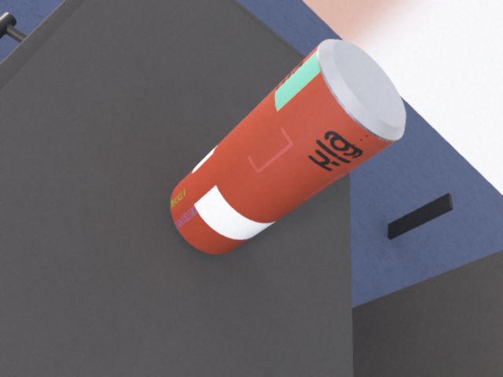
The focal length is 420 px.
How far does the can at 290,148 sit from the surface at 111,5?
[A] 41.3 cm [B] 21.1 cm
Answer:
[B] 21.1 cm
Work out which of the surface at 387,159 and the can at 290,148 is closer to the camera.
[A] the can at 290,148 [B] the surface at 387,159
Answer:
[A] the can at 290,148
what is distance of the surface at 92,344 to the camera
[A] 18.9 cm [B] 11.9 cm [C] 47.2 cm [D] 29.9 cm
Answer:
[A] 18.9 cm
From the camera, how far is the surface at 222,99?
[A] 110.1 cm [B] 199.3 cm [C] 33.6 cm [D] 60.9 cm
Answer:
[C] 33.6 cm
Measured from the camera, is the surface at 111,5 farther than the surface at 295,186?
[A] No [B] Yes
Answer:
[B] Yes
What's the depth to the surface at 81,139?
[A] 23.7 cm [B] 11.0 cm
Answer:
[A] 23.7 cm
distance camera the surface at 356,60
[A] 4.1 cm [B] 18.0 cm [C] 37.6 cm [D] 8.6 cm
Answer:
[B] 18.0 cm
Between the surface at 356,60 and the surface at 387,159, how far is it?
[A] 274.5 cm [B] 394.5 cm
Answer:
[B] 394.5 cm
